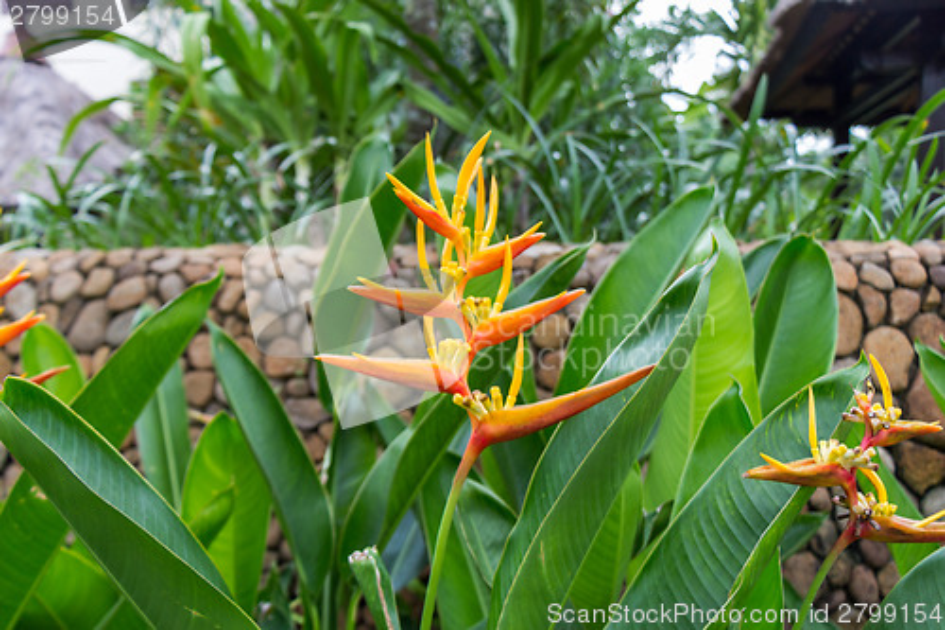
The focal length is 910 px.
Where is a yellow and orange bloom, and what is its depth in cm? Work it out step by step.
Pixel: (473, 313)
Edges: (428, 135), (515, 437)
Apparent size = sqrt((515 - 428)^2 + (437 - 135)^2) = 314 px
Real size: about 19.8 cm
Distance from the camera = focal length * real size / apparent size = 910 * 19.8 / 314 = 57.4 cm
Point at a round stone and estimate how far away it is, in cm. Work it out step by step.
Pixel: (891, 354)
Edges: (877, 328), (906, 386)
Apparent size = sqrt((906 - 877)^2 + (386 - 328)^2) = 65 px
Real size: about 11.1 cm
Distance from the camera = focal length * real size / apparent size = 910 * 11.1 / 65 = 155.4 cm
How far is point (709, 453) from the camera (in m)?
0.848
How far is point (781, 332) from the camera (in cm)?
108.8
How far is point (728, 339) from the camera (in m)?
0.980
